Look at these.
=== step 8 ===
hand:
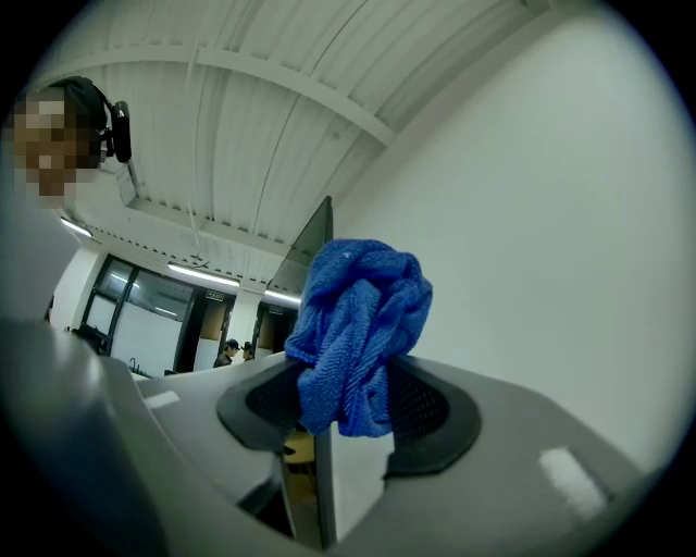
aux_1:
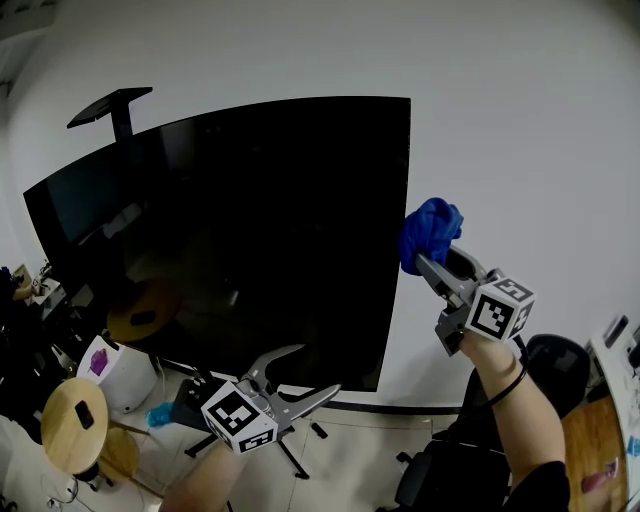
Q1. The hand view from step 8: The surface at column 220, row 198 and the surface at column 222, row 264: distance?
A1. 1.64 meters.

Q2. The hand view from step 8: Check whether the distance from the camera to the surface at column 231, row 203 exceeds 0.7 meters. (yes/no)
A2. Yes.

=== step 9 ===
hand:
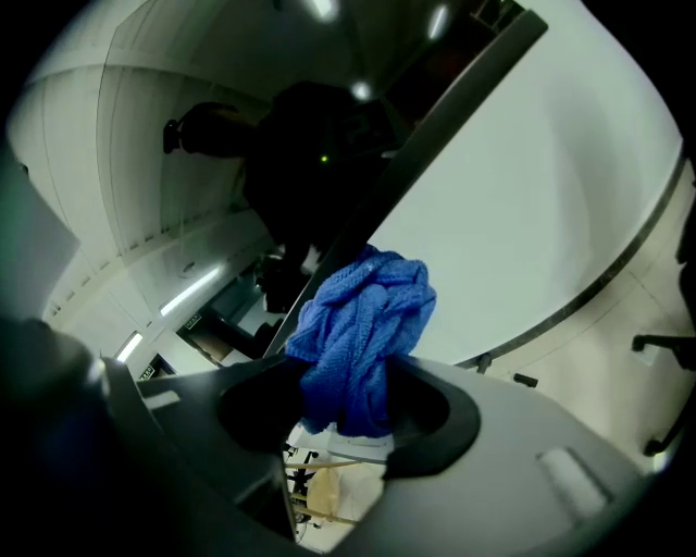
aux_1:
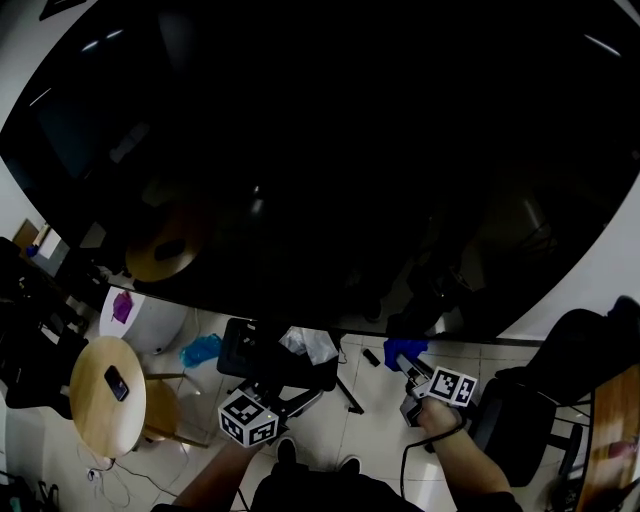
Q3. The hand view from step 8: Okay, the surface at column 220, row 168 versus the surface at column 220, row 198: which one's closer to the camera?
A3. The surface at column 220, row 168.

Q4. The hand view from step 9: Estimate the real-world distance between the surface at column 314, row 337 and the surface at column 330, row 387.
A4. 0.03 meters.

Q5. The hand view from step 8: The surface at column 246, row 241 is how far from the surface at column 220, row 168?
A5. 0.94 meters.

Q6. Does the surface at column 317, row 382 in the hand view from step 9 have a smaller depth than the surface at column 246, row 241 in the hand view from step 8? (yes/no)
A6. Yes.

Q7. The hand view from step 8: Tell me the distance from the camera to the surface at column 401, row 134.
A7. 0.87 meters.

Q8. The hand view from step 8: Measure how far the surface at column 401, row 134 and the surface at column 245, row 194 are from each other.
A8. 1.55 meters.

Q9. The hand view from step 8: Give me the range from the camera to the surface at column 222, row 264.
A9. 2.61 meters.

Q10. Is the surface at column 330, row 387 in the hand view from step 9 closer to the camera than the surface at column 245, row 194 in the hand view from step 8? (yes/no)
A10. Yes.

